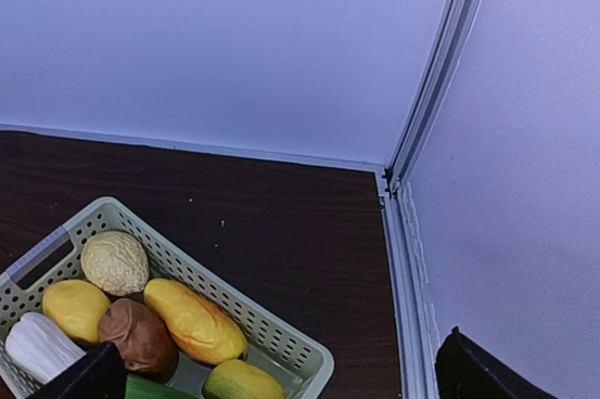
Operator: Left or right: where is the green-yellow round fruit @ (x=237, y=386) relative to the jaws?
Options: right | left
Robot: left
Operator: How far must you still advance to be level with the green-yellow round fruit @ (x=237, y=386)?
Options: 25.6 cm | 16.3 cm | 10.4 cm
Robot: 10.4 cm
